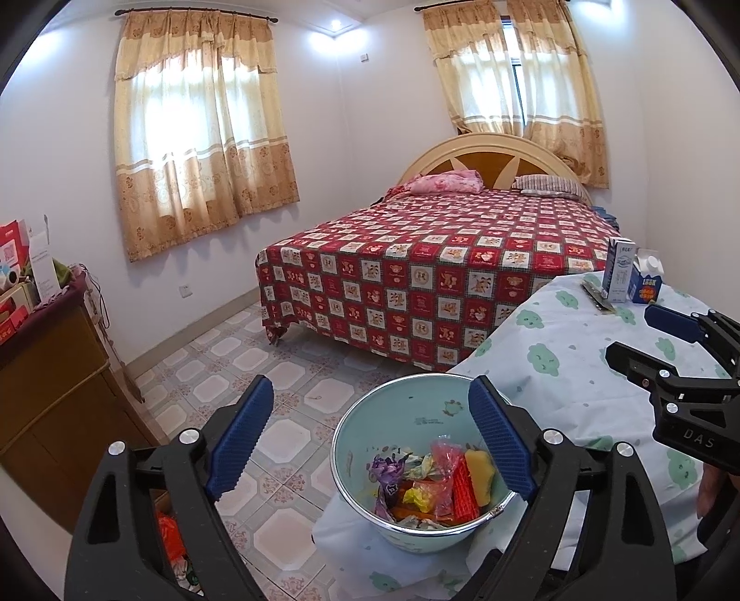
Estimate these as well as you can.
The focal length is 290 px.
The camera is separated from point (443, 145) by 8.0 ft.
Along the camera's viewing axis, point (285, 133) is 7.0 ft out.
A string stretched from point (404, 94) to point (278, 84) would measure 4.2 ft.
